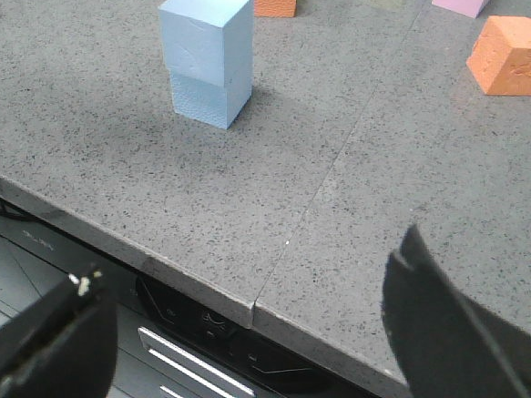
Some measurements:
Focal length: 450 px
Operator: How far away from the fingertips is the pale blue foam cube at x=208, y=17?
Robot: 28.3 centimetres
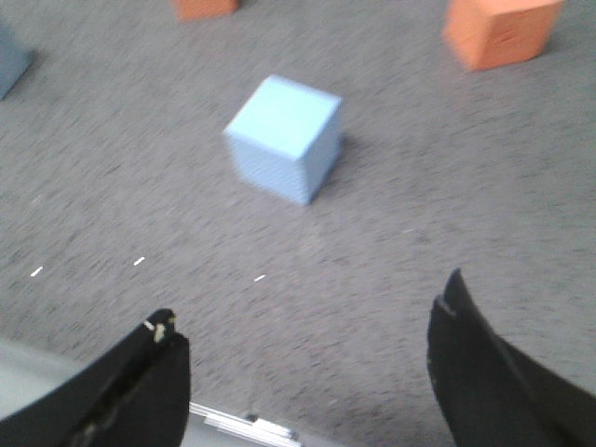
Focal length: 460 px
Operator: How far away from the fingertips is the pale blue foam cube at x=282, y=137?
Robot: 21.4 centimetres
